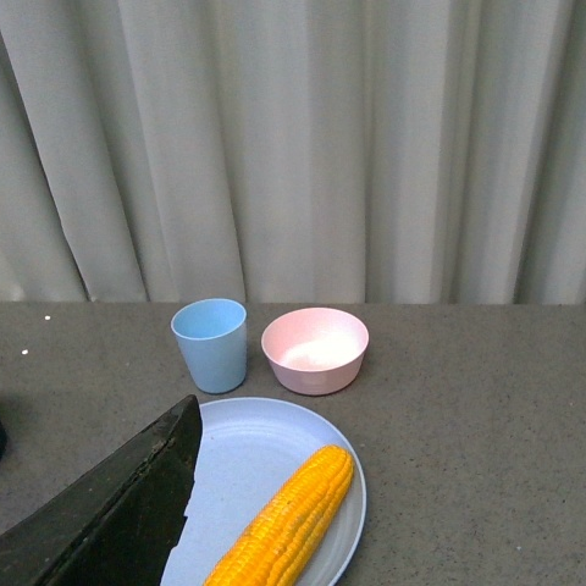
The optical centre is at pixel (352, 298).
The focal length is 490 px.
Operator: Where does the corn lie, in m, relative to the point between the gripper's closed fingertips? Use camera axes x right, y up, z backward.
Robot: [-0.062, -0.148, -0.223]
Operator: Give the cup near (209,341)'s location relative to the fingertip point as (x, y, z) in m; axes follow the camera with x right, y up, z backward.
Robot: [-0.153, -0.021, -0.393]
